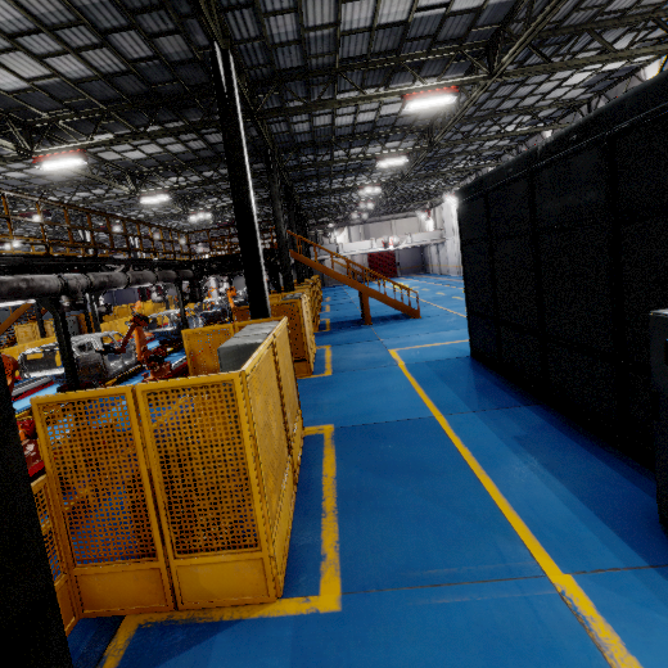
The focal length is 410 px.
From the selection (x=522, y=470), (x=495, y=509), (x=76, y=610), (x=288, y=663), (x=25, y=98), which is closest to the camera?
(x=288, y=663)

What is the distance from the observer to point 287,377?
6.66 metres

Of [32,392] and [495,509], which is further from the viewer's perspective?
[32,392]

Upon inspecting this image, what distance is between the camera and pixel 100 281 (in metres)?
10.1

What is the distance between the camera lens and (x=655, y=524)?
4536 mm

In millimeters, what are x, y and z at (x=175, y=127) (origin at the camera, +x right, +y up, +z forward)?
(-5202, 6743, 12776)

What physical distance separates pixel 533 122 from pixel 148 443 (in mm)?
26246

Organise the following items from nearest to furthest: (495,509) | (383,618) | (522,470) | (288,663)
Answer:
(288,663)
(383,618)
(495,509)
(522,470)

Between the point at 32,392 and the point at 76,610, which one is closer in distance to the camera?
the point at 76,610

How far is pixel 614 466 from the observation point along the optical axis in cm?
565

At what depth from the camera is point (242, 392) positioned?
12.0 ft

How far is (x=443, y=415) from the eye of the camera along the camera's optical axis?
7939mm

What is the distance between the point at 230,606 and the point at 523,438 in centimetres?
486

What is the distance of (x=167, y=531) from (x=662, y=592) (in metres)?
4.30

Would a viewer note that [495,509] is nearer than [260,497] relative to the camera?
No

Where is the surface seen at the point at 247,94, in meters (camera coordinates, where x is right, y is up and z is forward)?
(-2.71, 7.42, 12.21)

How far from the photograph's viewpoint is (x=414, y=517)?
5047mm

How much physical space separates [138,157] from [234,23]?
10.8 meters

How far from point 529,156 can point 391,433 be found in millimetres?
5302

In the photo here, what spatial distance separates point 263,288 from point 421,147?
48.6ft

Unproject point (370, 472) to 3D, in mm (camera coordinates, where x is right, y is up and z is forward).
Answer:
(510, -2009, 6183)

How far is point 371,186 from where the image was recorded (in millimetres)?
27648

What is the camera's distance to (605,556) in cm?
418
